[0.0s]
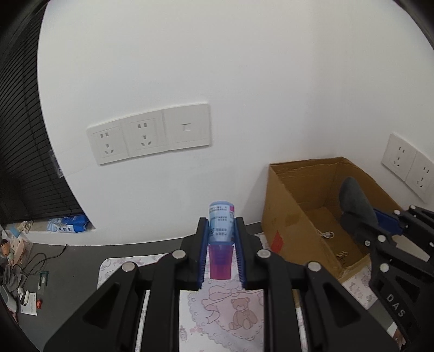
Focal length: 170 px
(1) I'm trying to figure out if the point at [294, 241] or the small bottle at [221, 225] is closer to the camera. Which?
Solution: It looks like the small bottle at [221, 225] is nearer.
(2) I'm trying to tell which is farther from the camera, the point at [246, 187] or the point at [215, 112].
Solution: The point at [246, 187] is further.
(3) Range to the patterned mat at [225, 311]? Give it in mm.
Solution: Depth: 292 mm.
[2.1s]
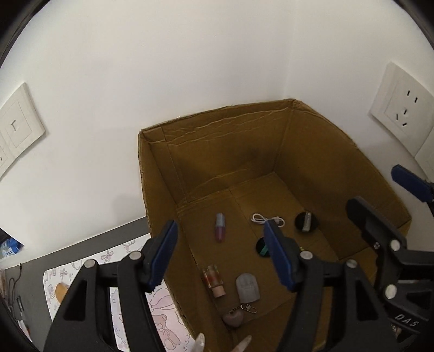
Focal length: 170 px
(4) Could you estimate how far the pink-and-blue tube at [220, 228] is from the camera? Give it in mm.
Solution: It's roughly 316 mm from the lens.
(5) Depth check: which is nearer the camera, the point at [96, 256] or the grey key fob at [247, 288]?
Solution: The grey key fob at [247, 288], it seems.
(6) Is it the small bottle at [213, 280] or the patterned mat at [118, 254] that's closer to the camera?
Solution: The small bottle, it seems.
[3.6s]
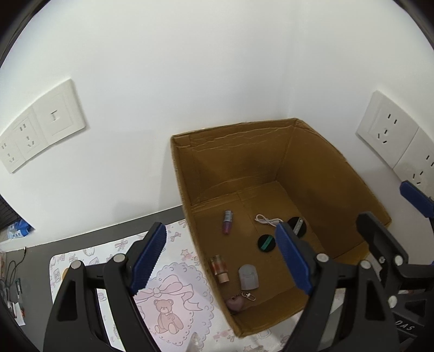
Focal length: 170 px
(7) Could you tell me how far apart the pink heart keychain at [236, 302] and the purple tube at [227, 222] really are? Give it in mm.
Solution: Somewhere around 181 mm.
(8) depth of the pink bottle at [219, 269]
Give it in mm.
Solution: Estimated at 295 mm.
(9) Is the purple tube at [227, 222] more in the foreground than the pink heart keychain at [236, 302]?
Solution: no
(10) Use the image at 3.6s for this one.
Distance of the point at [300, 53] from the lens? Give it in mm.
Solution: 228 mm, roughly.
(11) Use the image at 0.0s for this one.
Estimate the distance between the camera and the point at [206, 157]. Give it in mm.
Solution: About 350 mm.
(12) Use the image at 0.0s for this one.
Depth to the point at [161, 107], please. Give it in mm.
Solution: The camera is 269 mm from the point at [161, 107].
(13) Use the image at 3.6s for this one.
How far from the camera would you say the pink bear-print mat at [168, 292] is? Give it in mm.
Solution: Roughly 283 mm from the viewpoint.
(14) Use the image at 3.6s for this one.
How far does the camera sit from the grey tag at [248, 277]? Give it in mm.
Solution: Estimated at 287 mm.
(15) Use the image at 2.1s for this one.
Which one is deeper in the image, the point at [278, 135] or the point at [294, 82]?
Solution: The point at [278, 135] is the more distant one.
